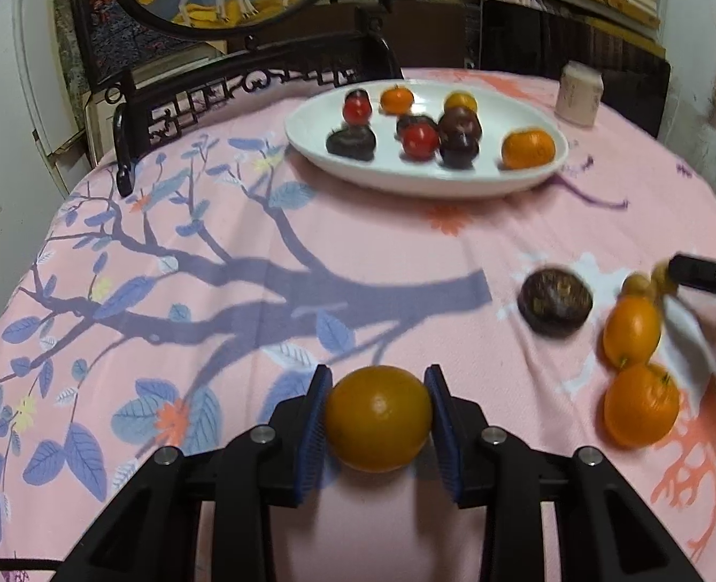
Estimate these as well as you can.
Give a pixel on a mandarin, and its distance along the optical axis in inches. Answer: (528,149), 8.2 inches
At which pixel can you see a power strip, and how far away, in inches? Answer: This image doesn't seem to have a power strip in it.
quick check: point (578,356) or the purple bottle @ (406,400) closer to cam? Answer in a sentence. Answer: I don't see any purple bottle in this image.
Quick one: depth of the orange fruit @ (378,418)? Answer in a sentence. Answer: Its depth is about 3.7 inches.
